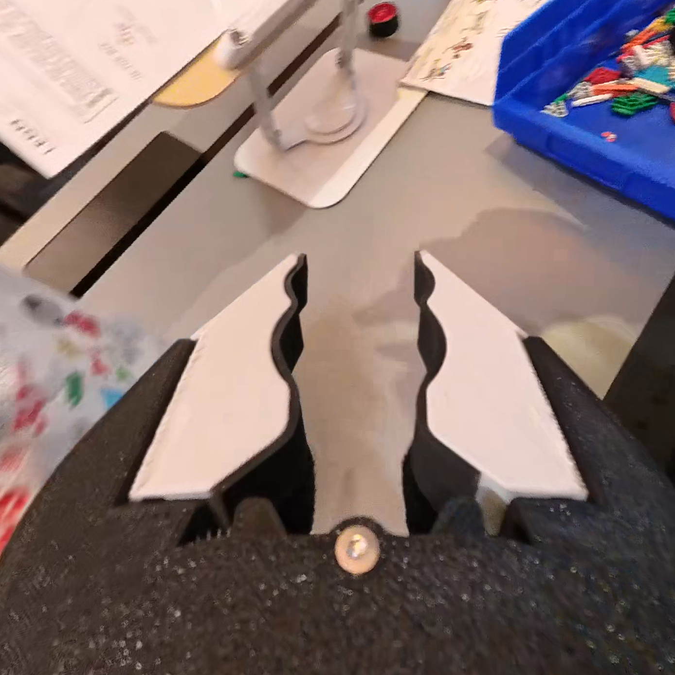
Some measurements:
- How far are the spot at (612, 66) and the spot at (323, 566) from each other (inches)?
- ~20.9 inches.
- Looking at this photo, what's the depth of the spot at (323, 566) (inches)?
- ~2.1 inches.
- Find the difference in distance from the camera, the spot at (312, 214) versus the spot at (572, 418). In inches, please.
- ~13.8 inches.
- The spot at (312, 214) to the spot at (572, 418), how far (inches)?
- ~15.3 inches.
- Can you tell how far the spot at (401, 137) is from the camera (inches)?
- ~16.6 inches.
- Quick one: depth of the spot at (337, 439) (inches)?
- ~13.5 inches.
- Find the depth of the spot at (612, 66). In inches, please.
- ~14.4 inches.
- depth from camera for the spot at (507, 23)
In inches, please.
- ~16.0 inches.
